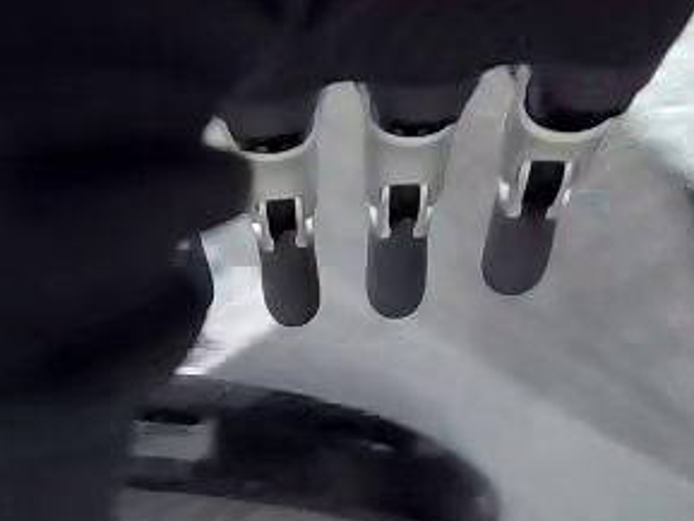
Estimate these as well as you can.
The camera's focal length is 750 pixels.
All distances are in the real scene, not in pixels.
what is distance between the spot at (34, 387) and the spot at (15, 502)
1.1 cm

Is the spot at (34, 387) in excess of 3 cm from the lens?
yep

What depth does the camera see the spot at (147, 356) at?
6.3 cm

